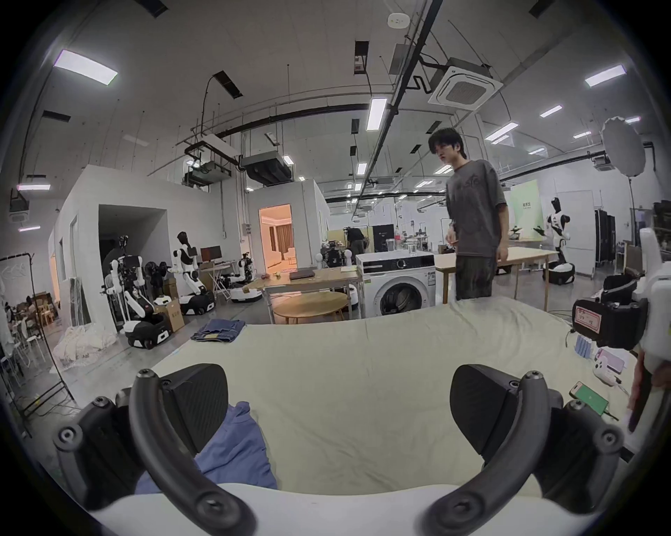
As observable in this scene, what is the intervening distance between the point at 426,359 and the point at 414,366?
0.061 meters

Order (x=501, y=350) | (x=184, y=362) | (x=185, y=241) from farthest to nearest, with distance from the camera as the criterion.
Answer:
(x=185, y=241), (x=184, y=362), (x=501, y=350)

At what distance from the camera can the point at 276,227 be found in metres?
6.547

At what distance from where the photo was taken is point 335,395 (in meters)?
0.518

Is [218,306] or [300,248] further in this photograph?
[300,248]

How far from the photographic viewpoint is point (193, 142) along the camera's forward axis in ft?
11.754

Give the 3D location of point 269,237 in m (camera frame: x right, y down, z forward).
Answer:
(-2.286, -1.067, 6.564)

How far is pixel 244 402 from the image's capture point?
1.410ft

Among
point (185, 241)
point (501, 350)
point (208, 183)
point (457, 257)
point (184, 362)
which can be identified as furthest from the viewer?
point (208, 183)

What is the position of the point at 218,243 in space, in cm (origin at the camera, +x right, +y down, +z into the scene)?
(-360.1, -78.9, 540.3)

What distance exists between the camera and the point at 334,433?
374mm

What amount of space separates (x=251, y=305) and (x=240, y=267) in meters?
0.757

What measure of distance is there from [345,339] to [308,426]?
1.661ft

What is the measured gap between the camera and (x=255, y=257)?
6.307m

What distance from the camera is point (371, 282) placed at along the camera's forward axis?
146.1 centimetres

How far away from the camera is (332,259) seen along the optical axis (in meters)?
2.866

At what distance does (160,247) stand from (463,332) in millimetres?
5589

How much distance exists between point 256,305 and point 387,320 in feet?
9.902

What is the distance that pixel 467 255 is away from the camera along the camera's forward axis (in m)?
1.142

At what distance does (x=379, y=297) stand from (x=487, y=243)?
2.841ft

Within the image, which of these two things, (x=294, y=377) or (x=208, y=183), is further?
(x=208, y=183)

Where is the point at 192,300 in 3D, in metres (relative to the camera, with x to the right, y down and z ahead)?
(-2.548, 0.573, 2.904)

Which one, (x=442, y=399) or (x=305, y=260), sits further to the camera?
(x=305, y=260)
